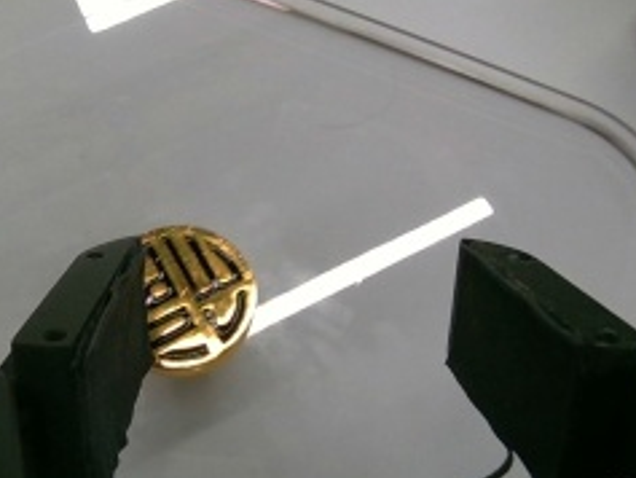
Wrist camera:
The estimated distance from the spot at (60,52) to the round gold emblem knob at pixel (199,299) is 0.110 metres.
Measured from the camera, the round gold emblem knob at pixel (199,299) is 0.137 metres away.
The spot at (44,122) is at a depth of 0.176 metres.
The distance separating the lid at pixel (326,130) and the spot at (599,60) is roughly 0.107 metres.
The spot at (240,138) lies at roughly 0.184 metres from the camera.
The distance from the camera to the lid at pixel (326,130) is 0.191 metres.
